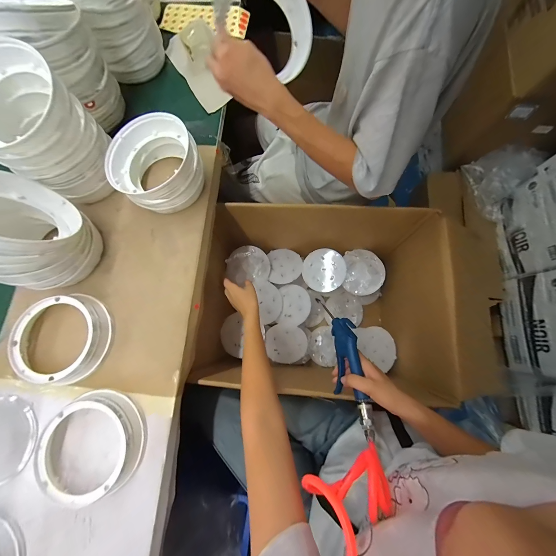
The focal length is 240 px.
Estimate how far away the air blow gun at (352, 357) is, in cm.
43.0
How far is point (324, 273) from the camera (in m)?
0.72
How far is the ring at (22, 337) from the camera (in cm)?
40.4
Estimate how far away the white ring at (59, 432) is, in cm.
36.7
